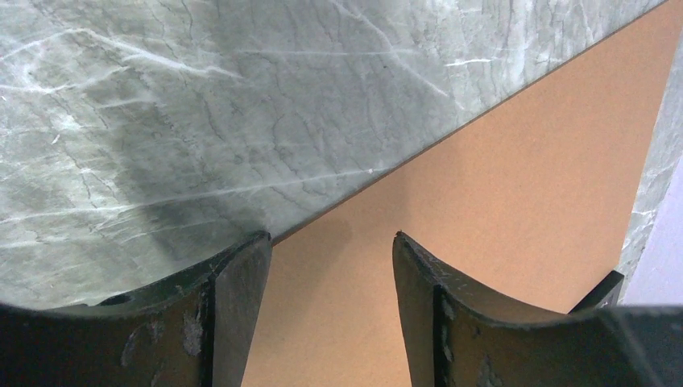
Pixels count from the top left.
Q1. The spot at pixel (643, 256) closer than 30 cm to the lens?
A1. no

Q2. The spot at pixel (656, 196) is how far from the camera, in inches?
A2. Approximately 16.7 in.

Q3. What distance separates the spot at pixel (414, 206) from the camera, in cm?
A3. Somewhere near 19.3 cm.

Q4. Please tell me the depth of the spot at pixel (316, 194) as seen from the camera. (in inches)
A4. The spot at pixel (316, 194) sits about 6.1 in away.

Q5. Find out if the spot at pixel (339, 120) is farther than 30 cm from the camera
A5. no

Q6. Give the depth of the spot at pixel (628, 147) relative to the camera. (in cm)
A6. 31.6 cm.

